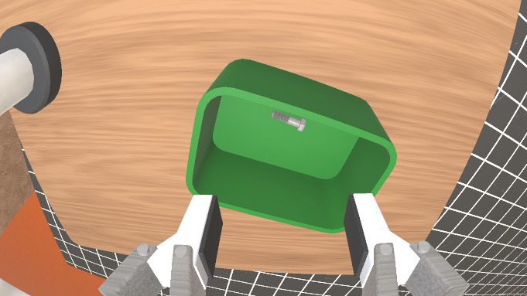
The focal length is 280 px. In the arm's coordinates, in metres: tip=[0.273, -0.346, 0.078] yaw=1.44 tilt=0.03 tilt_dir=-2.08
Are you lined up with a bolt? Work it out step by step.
Bolt: pixel (290, 120)
Going straight down, the gripper lands at: (286, 107)
Offset right in the picture ≈ 0.004 m
Offset up in the picture ≈ -0.008 m
Picture right, in the arm's axes = (cos(yaw), sin(yaw)) = (cos(1.44), sin(1.44)) = (0.130, 0.991)
Picture up, in the arm's axes = (-sin(yaw), cos(yaw)) = (-0.991, 0.130)
Move = offset right × picture right + offset up × picture up = 0.004 × (0.130, 0.991) + (-0.008) × (-0.991, 0.130) = (0.008, 0.003) m
Goal = tip + move = (0.273, -0.346) + (0.008, 0.003) = (0.281, -0.343) m
Distance to move = √(0.008² + 0.003²) = 0.009 m
Lined up (within 0.02 m)? 0.009 < 0.02, so yes
